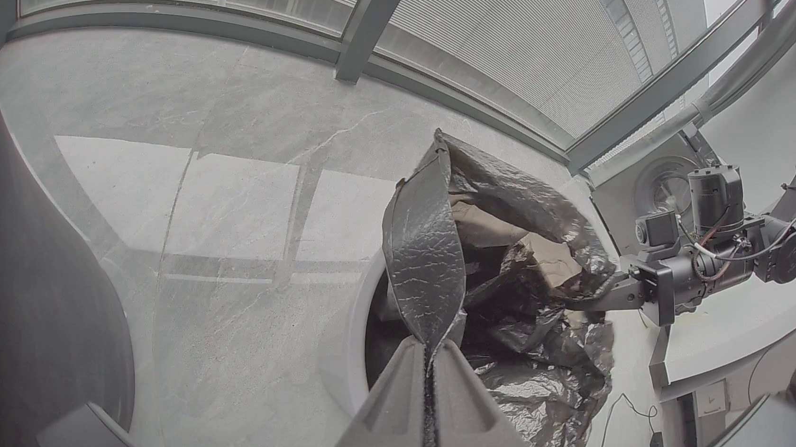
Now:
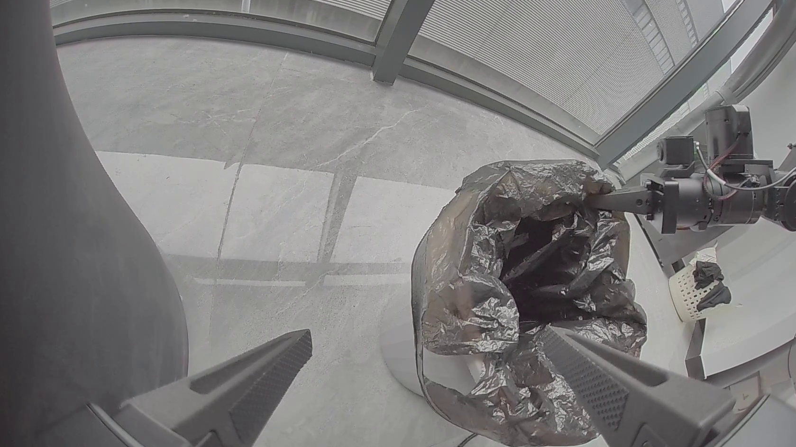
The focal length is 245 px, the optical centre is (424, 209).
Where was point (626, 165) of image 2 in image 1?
[597, 171]
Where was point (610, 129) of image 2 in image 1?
[583, 135]
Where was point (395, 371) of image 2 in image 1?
[334, 392]
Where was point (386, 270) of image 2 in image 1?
[328, 287]
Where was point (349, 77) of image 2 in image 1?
[309, 75]
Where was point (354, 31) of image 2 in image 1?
[324, 25]
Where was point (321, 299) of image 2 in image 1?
[259, 318]
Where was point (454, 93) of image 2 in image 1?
[422, 93]
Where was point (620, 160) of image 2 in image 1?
[591, 166]
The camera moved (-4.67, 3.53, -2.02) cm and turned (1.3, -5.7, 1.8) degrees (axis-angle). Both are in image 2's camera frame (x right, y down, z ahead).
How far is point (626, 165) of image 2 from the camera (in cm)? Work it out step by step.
Match in image 1: (597, 171)
Lens distortion: too large to triangulate
Depth by eye ~ 147.1 cm
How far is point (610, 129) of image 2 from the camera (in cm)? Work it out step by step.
Match in image 1: (583, 135)
Lens distortion: too large to triangulate
Depth by eye ~ 130.4 cm
